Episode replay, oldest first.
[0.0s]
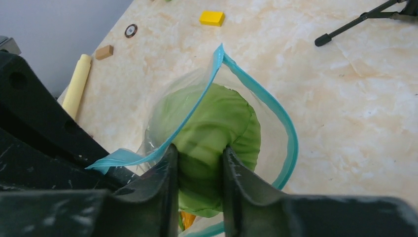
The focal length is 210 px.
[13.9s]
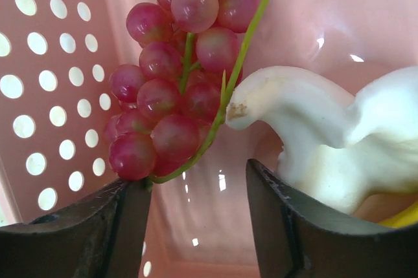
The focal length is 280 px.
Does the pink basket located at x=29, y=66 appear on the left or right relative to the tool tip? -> left
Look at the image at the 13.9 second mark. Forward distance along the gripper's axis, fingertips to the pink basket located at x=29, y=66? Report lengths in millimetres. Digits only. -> 5
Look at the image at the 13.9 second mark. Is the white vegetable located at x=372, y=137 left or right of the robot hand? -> right
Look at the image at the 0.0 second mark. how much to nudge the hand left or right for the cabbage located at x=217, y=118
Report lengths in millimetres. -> right: 9
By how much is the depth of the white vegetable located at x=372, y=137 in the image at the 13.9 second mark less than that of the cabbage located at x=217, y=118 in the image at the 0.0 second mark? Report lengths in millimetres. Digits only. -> 24
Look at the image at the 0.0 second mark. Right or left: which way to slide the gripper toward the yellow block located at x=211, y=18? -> right
